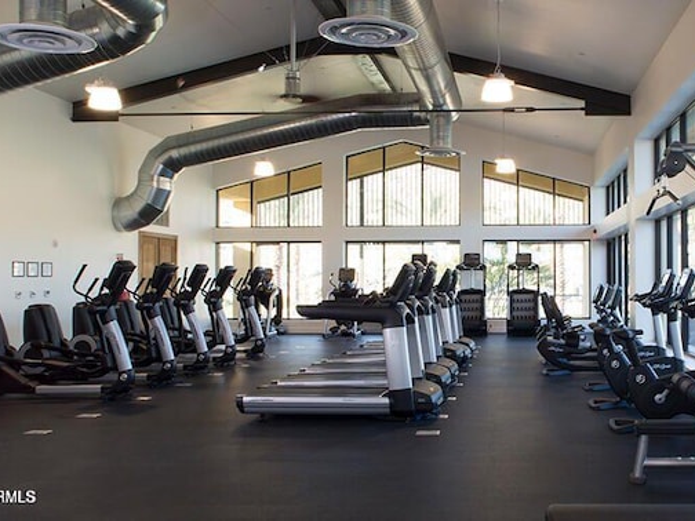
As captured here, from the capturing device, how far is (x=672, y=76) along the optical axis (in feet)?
24.1

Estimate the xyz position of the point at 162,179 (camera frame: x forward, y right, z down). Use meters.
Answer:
(11.59, -3.04, -1.32)

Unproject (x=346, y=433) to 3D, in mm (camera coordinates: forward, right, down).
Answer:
(5453, -3, 1355)

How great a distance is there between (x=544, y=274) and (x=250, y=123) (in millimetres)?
7531

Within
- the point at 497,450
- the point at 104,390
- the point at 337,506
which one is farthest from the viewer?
the point at 104,390

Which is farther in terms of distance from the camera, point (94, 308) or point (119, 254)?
point (119, 254)

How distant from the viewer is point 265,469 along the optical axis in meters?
4.45

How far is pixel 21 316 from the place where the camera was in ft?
31.6

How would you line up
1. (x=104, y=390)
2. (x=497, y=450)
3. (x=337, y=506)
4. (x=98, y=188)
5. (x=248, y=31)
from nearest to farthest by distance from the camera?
1. (x=337, y=506)
2. (x=497, y=450)
3. (x=104, y=390)
4. (x=248, y=31)
5. (x=98, y=188)

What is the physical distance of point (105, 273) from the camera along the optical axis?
1161 centimetres

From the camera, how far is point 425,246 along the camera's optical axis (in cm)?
1546

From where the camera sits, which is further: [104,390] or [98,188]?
[98,188]

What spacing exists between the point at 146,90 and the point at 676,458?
29.9 feet

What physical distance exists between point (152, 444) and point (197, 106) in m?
8.33

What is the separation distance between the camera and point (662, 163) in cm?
429

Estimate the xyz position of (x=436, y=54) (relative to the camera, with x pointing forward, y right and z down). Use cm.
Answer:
(791, 102, -236)

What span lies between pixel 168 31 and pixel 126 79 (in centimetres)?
184

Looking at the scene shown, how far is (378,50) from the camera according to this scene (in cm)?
1014

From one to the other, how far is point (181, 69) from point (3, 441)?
21.8 ft

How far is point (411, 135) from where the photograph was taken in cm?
1538

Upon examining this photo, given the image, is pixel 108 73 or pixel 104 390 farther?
pixel 108 73

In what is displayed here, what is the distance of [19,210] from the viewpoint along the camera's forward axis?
31.6 ft

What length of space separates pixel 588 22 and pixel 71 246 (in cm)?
791
